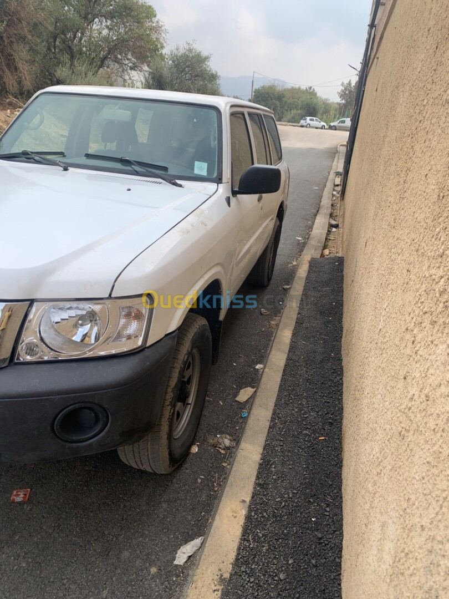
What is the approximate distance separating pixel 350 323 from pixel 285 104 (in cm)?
6803

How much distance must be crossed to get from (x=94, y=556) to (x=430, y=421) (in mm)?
1682

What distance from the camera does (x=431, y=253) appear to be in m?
1.31

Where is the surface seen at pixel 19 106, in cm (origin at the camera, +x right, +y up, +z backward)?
(-657, 616, -1378)

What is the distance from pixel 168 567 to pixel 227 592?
0.31m

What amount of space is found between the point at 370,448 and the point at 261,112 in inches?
155

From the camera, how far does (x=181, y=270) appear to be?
2.00 metres

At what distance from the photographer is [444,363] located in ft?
3.54

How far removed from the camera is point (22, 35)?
15117mm

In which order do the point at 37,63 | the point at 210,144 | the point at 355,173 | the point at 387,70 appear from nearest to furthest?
the point at 210,144 < the point at 387,70 < the point at 355,173 < the point at 37,63

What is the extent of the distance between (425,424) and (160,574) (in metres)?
1.47

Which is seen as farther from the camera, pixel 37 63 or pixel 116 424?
pixel 37 63

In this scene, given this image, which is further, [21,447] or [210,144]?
[210,144]

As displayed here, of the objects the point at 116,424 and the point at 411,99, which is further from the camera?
the point at 411,99

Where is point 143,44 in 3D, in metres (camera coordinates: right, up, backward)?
(-4.26, 13.38, -22.58)

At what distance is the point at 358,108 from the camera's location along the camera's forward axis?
9969 millimetres

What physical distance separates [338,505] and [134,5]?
83.3 ft

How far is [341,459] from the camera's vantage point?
2535mm

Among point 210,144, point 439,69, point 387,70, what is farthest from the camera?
point 387,70

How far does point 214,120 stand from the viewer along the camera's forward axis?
3158 millimetres

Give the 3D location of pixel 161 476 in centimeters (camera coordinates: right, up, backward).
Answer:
(-36, -101, -246)

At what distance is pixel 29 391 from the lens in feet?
5.14

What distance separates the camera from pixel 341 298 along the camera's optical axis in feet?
15.9
